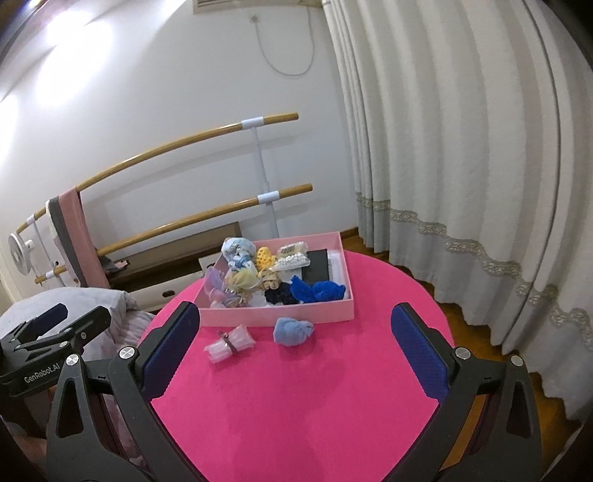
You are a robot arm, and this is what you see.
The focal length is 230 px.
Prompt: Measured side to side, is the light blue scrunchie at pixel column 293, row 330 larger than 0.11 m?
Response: no

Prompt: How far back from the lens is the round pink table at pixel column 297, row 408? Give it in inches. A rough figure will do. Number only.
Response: 9

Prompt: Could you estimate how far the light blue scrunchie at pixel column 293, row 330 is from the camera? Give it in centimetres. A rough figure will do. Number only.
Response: 31

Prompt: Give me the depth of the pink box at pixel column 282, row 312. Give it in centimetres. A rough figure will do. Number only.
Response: 34

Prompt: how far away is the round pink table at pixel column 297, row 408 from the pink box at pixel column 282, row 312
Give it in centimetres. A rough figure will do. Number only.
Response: 15

